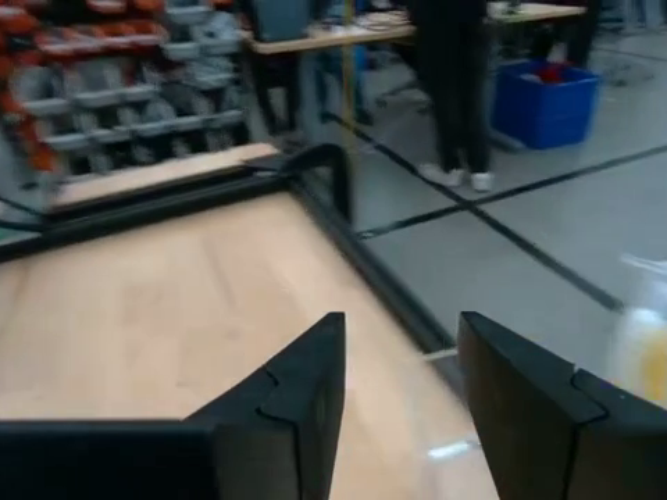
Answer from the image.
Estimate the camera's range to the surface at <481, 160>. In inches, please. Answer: approx. 90.4 in
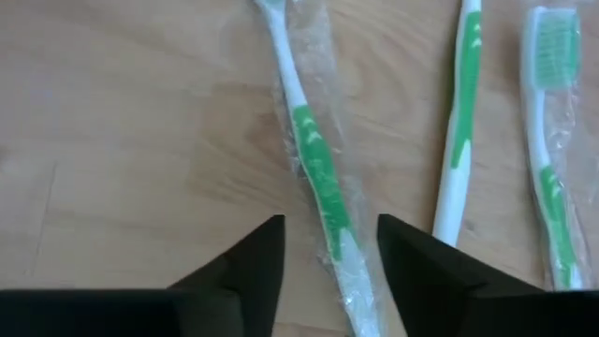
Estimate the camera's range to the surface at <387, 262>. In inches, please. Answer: approx. 3.7 in
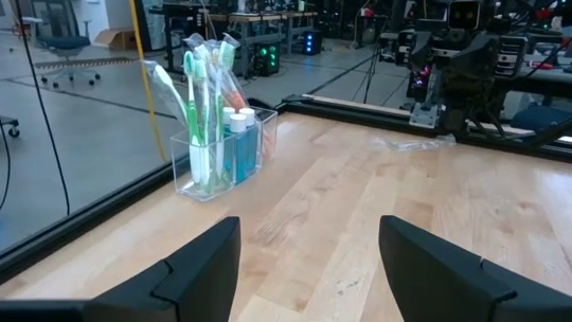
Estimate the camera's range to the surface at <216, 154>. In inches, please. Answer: approx. 17.7 in
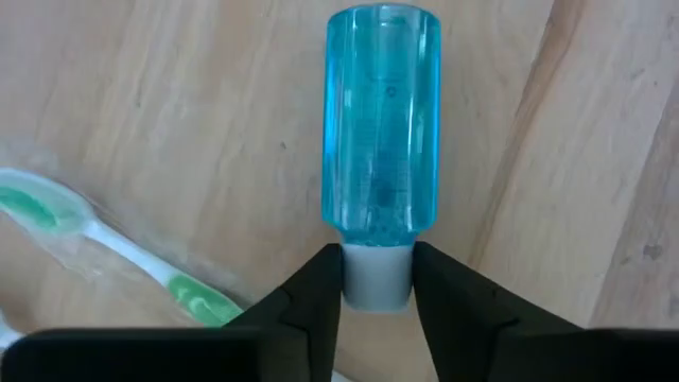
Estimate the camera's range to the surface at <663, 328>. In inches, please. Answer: approx. 4.6 in
